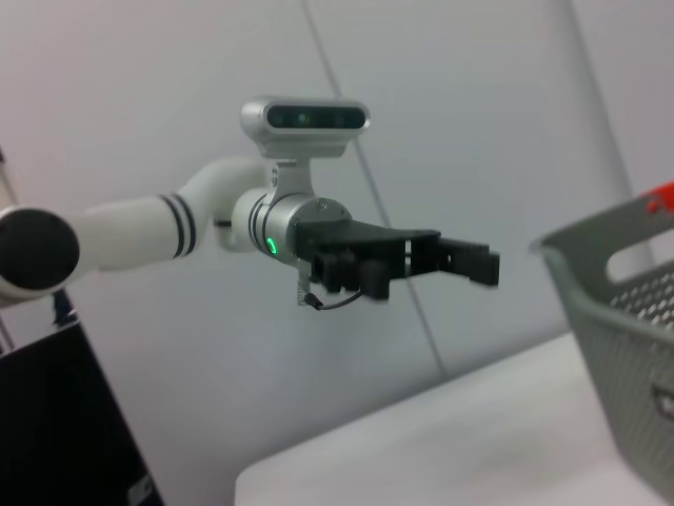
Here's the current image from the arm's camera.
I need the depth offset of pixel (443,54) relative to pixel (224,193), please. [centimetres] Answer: Around 19.6 centimetres.
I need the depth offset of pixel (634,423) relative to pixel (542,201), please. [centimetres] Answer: Around -36.6 centimetres.
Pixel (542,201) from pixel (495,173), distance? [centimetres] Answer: Around 7.2 centimetres.
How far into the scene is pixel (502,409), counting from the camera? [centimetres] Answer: Around 68.6 centimetres.
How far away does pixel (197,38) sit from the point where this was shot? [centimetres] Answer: Around 76.4 centimetres.
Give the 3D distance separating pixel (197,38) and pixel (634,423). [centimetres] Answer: Around 61.7 centimetres.
